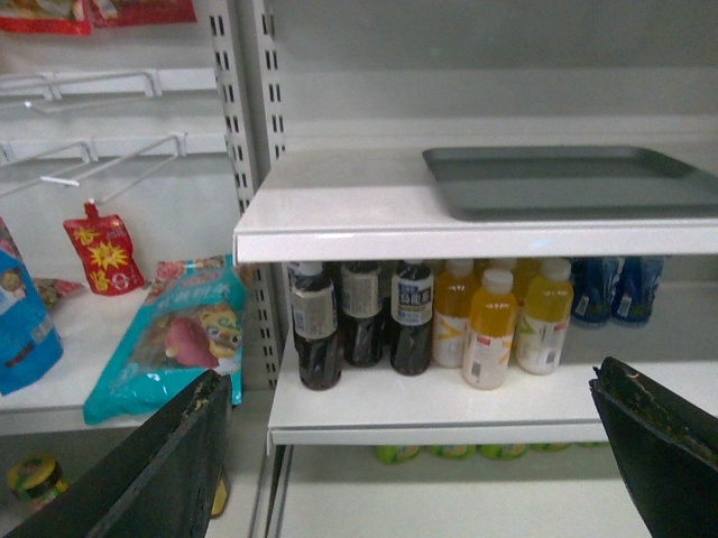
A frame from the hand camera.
From this vantage point, how far off is the point at (93, 132)?
A) 289.7 centimeters
B) 115.5 centimeters
C) 182.9 centimeters
D) 73.0 centimeters
D)
The point at (111, 103) farther than the shelf @ (360, 213) by?
A) 37.3 centimeters
B) 19.6 centimeters
C) 10.3 centimeters
B)
Is it the point at (313, 107) or the point at (379, 240) that's closer to the camera?
A) the point at (313, 107)
B) the point at (379, 240)
B)
Which sits in front relative to the camera, the point at (257, 337) or the point at (126, 117)?
A) the point at (126, 117)
B) the point at (257, 337)
A)
Is the separation between the point at (411, 197) and the camera under 40 centimeters?
A) No
B) Yes
A)
Give the 3D distance separating the shelf @ (360, 213) and the point at (379, 240).
A) 3.5 centimeters
B) 5.7 centimeters
B)
How far do you reckon the point at (126, 117) is from the point at (111, 103)?
A) 0.6 centimeters
B) 1.2 centimeters
C) 2.7 centimeters
C)
